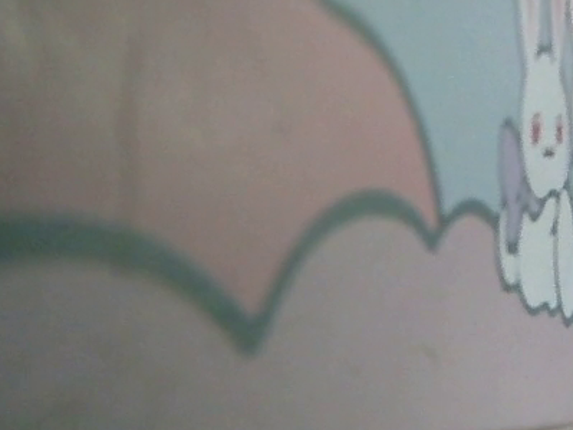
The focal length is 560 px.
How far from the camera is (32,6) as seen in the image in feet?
0.135

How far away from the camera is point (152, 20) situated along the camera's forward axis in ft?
0.145

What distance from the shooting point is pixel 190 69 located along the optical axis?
0.046m

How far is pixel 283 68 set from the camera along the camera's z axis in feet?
0.160

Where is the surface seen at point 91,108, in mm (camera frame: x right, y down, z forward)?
(-15, -8, 44)

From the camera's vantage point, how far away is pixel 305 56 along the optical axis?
0.162 ft

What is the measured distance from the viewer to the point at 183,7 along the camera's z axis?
0.148ft

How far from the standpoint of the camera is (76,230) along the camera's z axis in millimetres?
44

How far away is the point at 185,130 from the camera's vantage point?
46 mm

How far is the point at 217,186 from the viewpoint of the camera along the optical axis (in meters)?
0.048

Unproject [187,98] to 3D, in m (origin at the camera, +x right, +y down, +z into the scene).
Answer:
(-0.008, -0.009, 0.046)

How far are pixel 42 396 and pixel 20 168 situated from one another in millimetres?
18

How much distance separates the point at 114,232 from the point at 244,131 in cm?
1.4

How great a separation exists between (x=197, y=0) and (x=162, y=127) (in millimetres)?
10

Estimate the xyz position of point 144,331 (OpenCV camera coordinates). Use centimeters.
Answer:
(-1.2, 1.0, 4.7)
